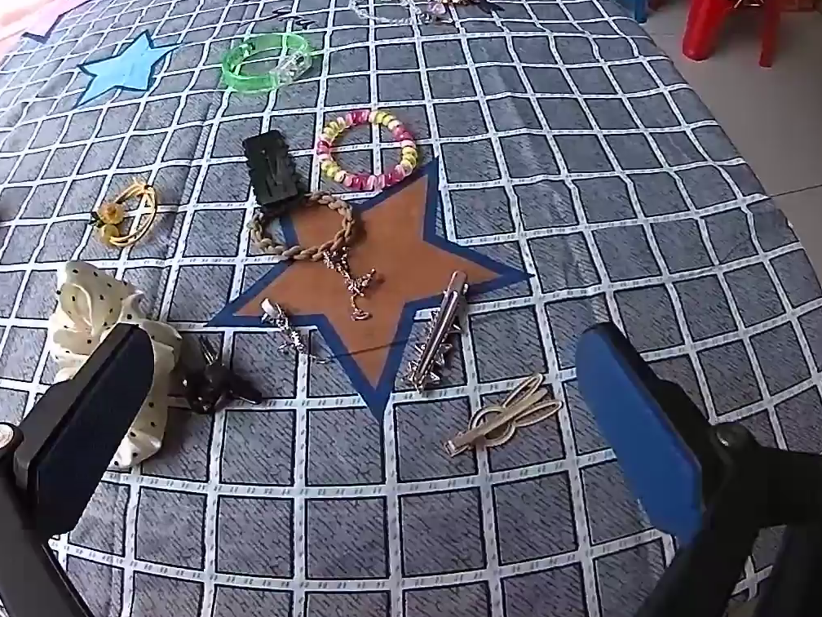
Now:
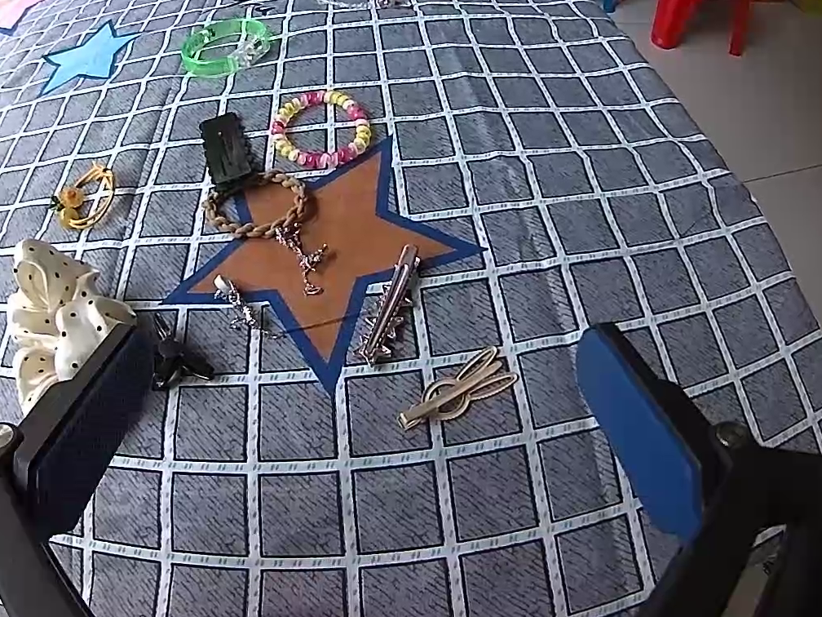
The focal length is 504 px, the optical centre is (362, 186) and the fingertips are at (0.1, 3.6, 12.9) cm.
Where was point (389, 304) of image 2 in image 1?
[438, 330]
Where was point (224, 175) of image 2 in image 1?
[270, 196]
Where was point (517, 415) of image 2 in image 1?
[561, 441]
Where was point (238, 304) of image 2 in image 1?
[286, 328]
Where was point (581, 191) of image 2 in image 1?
[624, 216]
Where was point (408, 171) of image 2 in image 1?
[455, 195]
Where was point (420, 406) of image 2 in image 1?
[467, 432]
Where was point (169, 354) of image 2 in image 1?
[216, 379]
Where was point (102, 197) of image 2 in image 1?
[143, 215]
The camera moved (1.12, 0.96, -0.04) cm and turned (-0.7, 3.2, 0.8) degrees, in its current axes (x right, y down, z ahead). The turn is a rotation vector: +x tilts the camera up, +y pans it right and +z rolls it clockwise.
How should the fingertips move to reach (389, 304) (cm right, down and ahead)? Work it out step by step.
Match in image 1: (438, 330)
Lens distortion: too large to triangulate
Depth ≈ 22.9 cm
Right of the camera ≈ 1.3 cm
Down from the camera ≈ 5.5 cm
From the fingertips = (right, down, depth) − fingertips = (1.3, 5.5, 22.9) − (0.1, 3.6, 12.9) = (1.2, 1.9, 10.0) cm
Between the fingers? no
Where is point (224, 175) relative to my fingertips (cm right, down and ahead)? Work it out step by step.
Match in image 1: (270, 196)
Lens distortion: too large to triangulate
Depth ≈ 29.2 cm
Right of the camera ≈ -8.2 cm
Down from the camera ≈ -0.6 cm
From the fingertips = (right, down, depth) − fingertips = (-8.2, -0.6, 29.2) − (0.1, 3.6, 12.9) = (-8.3, -4.2, 16.3) cm
Between the fingers? no
